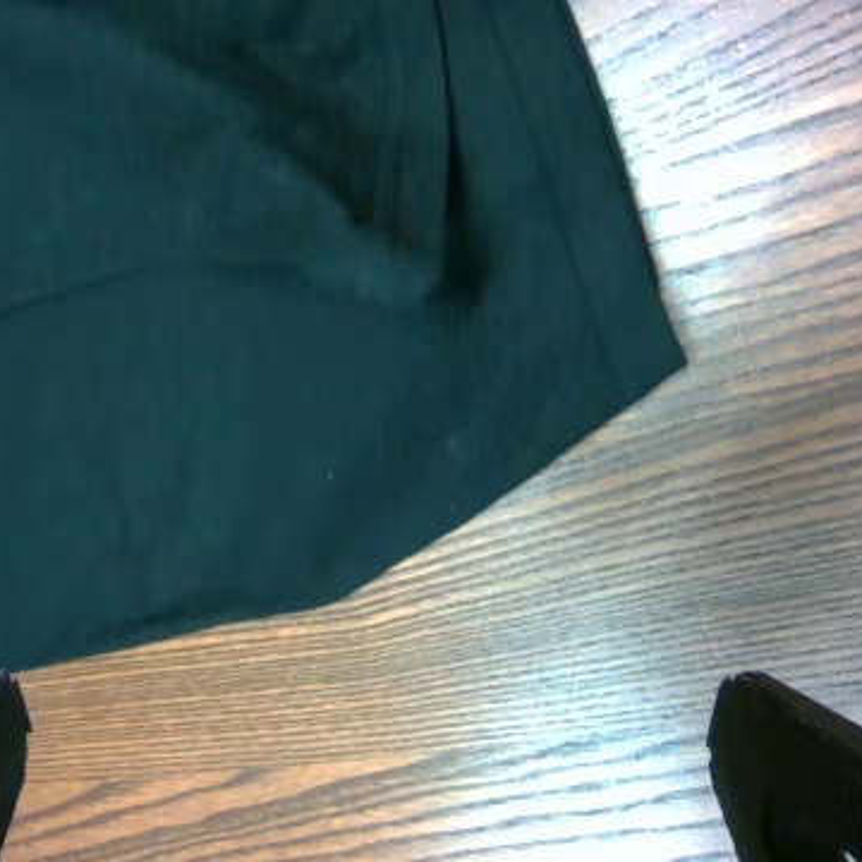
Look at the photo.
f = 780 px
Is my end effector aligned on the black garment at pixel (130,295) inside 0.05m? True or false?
false
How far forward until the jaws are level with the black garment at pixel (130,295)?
around 204mm
